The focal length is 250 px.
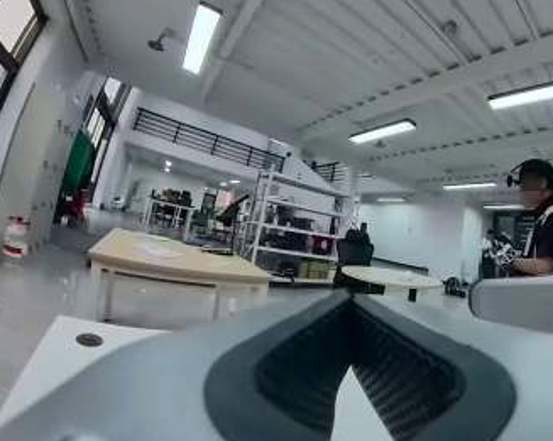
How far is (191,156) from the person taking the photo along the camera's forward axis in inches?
187.27

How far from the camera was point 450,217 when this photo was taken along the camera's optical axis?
13.181ft

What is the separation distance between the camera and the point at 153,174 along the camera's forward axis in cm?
487.1

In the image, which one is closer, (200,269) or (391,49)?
(200,269)

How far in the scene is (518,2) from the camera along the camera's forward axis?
2.698ft

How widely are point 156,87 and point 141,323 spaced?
3275 millimetres

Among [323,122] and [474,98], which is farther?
[323,122]

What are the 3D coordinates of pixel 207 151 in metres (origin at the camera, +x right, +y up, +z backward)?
(-1.355, 1.278, -4.846)

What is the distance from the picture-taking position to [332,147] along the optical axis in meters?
4.303

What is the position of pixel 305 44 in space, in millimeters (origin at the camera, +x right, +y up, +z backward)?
(210, 1765, -2196)

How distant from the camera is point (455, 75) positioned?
1.776 metres

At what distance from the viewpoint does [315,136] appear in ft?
13.515

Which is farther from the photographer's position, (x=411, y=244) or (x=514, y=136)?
(x=411, y=244)

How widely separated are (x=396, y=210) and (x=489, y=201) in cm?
197.5

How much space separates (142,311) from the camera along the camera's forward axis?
7.709ft

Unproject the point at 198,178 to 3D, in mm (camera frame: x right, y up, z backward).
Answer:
(-1550, 796, -5101)

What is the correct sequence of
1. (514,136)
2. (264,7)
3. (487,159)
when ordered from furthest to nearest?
1. (487,159)
2. (514,136)
3. (264,7)

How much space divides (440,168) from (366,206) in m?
1.741

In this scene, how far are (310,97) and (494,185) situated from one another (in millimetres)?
3732

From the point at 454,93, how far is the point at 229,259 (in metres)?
2.892

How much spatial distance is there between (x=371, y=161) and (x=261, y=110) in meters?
2.168

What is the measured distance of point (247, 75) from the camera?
307.2 centimetres

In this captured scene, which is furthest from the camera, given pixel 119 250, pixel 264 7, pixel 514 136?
pixel 514 136
